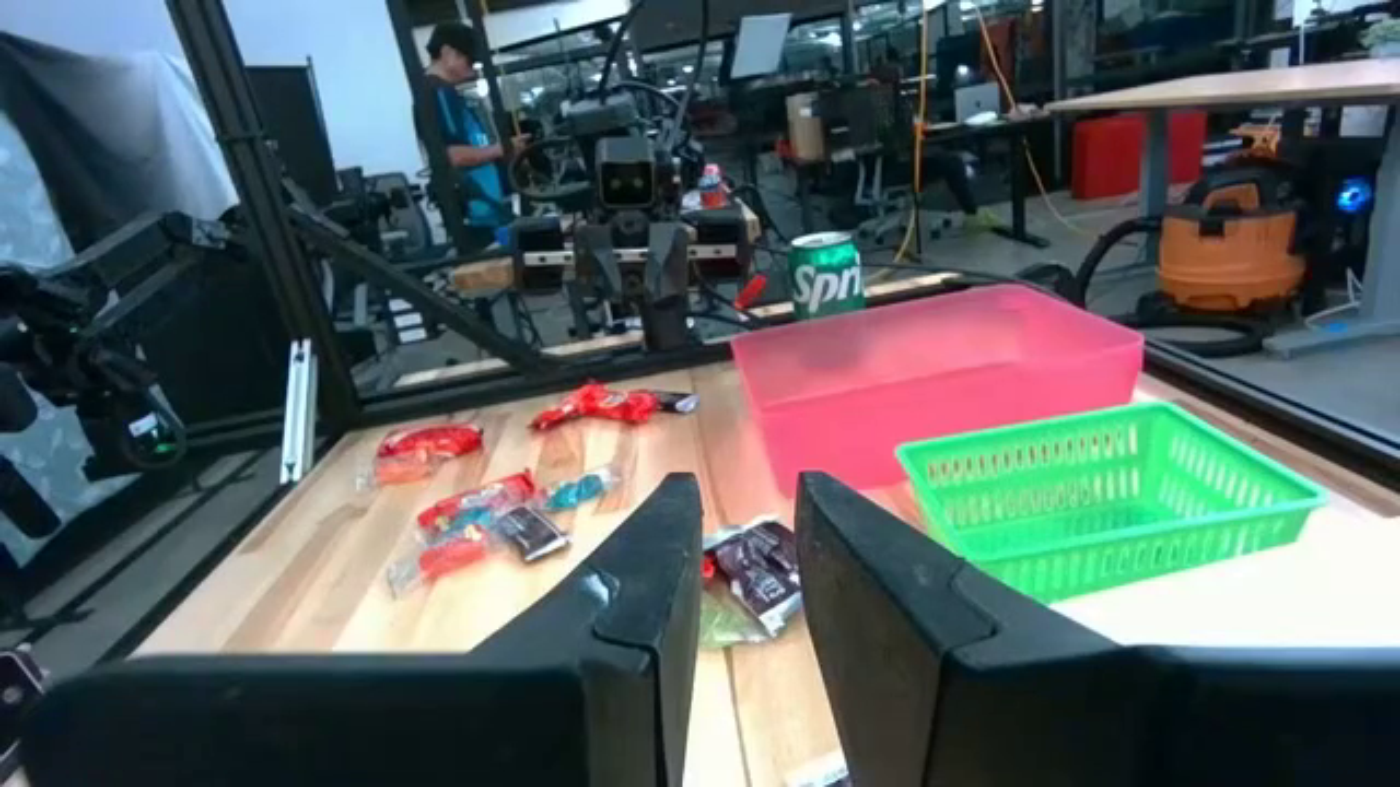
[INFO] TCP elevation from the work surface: 7.6 in
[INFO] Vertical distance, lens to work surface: 9.9 in
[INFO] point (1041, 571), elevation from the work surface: 1.9 in
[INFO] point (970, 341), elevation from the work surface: 0.7 in
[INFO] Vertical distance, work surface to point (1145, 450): 1.3 in
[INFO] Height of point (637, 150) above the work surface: 8.8 in
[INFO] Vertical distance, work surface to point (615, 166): 8.4 in
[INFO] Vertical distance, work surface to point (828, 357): 1.0 in
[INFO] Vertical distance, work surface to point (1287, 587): 3.1 in
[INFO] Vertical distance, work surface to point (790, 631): 0.0 in
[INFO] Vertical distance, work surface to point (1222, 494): 1.3 in
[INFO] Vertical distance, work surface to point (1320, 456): 0.0 in
